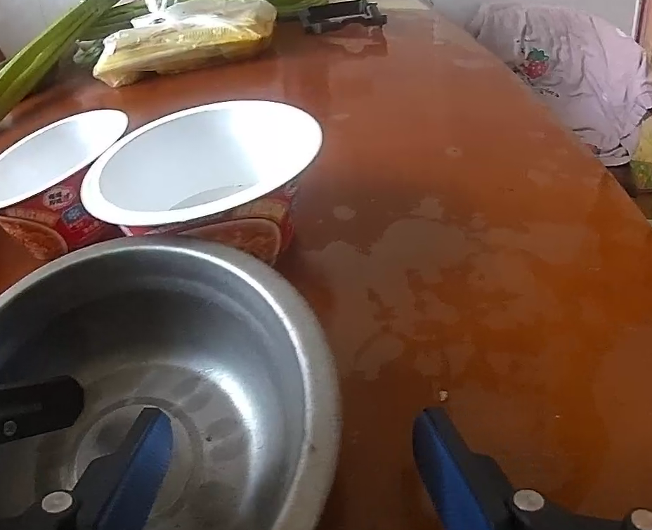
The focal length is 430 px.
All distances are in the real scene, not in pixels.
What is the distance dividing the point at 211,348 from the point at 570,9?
1349 millimetres

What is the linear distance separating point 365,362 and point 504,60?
1.207m

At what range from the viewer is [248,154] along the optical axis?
22.9cm

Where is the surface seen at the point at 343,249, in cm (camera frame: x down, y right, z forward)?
(-0.8, 0.9, 20.7)

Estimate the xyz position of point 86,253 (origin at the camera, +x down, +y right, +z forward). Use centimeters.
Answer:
(-0.6, -9.1, 14.8)

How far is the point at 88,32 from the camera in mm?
517

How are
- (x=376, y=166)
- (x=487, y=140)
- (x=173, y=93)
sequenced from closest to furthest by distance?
(x=376, y=166), (x=487, y=140), (x=173, y=93)

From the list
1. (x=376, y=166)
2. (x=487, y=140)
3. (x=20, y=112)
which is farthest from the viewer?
(x=20, y=112)

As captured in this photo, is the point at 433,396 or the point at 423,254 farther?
the point at 423,254

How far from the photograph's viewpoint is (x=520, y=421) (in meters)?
0.137

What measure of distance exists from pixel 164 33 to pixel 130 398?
0.443m

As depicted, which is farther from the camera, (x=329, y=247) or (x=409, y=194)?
(x=409, y=194)

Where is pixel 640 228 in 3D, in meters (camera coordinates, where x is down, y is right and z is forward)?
(-0.026, 0.193, 0.212)

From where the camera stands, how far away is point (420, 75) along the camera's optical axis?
390 millimetres

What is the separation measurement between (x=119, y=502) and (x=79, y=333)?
10.1 centimetres

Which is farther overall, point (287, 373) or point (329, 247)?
point (329, 247)

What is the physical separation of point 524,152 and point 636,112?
100.3cm

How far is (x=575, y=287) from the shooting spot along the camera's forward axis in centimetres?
18.2

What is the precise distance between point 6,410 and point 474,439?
5.96 inches

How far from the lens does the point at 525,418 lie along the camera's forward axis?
13.7 centimetres

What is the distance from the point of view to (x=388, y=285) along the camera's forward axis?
0.188 meters

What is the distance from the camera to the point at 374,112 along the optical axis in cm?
32.4

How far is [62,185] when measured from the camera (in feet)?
0.601
